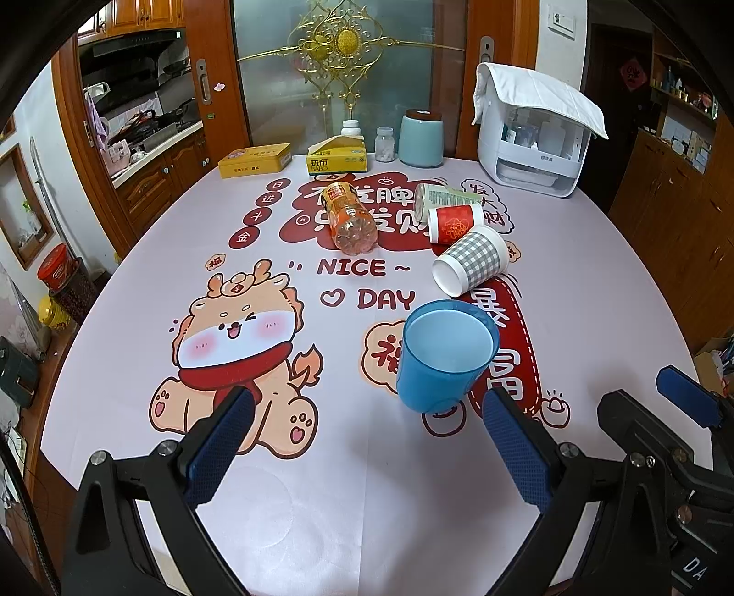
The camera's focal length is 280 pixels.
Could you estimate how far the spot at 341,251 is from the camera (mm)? Approx. 403 mm
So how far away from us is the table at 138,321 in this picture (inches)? Approx. 12.8 in
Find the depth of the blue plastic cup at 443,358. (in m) Approx. 0.184 m
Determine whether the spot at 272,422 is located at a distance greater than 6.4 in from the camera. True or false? True
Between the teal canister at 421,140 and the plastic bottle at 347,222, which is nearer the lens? The plastic bottle
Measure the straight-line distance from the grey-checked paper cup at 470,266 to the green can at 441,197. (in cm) Approx. 15.4 cm
